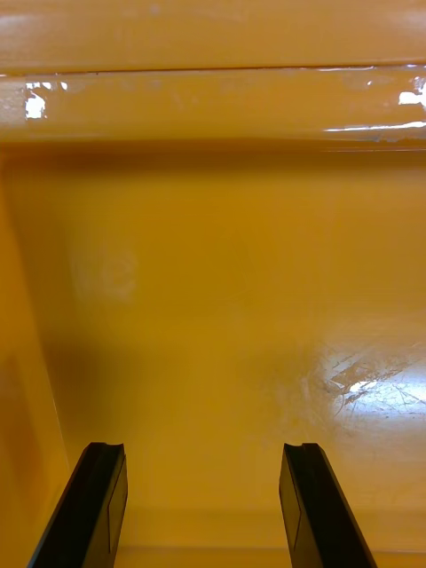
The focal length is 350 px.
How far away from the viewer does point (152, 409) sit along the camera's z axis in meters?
0.202

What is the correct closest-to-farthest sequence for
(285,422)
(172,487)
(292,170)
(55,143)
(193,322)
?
1. (55,143)
2. (292,170)
3. (193,322)
4. (285,422)
5. (172,487)

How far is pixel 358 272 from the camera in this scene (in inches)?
6.66

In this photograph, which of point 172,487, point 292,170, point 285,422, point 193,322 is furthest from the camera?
point 172,487

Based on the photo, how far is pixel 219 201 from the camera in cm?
15.8

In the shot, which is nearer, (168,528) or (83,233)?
(83,233)

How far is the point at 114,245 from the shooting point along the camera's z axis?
166mm

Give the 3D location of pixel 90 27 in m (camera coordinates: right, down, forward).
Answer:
(-0.027, -0.060, 0.080)

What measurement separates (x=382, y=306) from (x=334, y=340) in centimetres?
2.9

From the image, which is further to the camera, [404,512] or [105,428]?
[404,512]

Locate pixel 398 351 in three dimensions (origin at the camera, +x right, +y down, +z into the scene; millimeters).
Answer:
(103, 36, 185)

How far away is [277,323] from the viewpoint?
180mm

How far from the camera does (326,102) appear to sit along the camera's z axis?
0.085 m

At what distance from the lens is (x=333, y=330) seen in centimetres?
18.1

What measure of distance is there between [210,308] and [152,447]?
0.101 m

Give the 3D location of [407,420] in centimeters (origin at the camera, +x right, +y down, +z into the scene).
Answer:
(11.8, 7.9, 20.1)

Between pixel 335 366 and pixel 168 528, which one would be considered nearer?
pixel 335 366

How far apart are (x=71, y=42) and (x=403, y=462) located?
26.3 cm

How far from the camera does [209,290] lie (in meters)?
0.174

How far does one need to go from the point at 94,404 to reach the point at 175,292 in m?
0.086

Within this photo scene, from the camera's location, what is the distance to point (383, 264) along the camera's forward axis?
0.167 meters

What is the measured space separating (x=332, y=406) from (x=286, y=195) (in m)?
0.122

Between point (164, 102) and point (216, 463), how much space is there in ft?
0.672
